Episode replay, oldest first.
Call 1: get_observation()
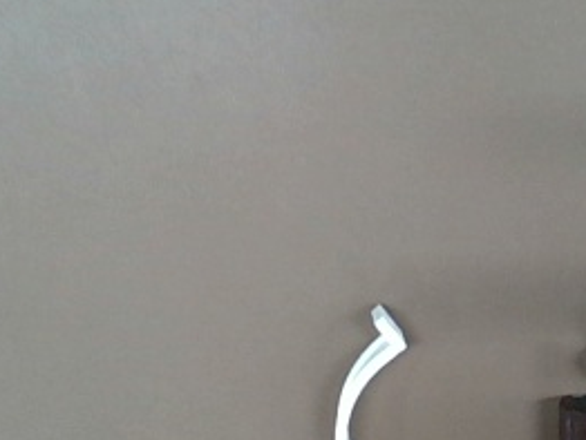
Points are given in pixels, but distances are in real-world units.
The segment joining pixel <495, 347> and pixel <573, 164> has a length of 12.6cm.
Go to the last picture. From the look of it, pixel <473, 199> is 52.9cm from the camera.
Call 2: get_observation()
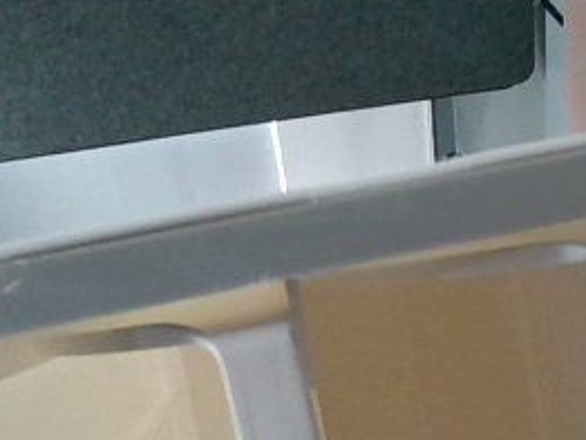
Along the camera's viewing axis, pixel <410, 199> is 12.7cm out.
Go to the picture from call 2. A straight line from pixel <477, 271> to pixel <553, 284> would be 5.0cm long.
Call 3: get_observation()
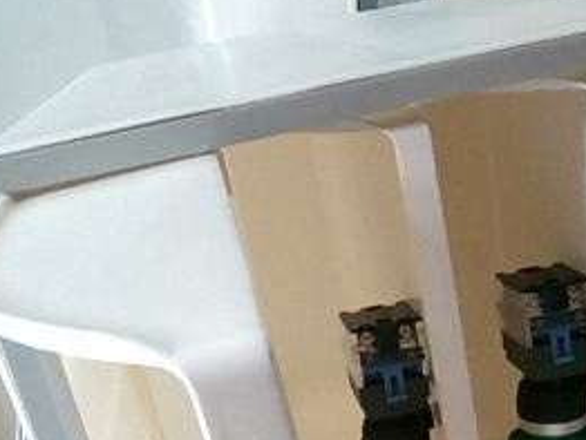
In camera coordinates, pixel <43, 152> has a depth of 25.2cm.
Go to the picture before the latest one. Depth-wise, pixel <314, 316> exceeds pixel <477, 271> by 8.6cm.
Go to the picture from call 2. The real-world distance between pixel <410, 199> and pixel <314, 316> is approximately 10.3cm.
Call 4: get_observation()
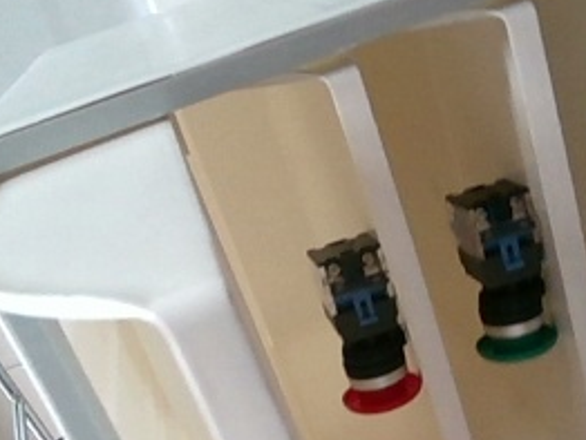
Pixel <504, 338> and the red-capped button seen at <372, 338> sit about 6.0cm from each other.
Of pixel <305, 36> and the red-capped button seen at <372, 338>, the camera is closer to pixel <305, 36>.
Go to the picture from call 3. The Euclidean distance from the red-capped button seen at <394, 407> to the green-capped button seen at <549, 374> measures 6.4cm.
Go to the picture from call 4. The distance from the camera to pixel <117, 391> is 34.1cm.
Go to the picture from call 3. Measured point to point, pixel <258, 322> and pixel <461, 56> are 15.4cm apart.
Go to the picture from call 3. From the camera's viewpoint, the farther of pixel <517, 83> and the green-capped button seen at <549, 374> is the green-capped button seen at <549, 374>.
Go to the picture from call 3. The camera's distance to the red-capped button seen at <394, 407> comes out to 34.7cm.
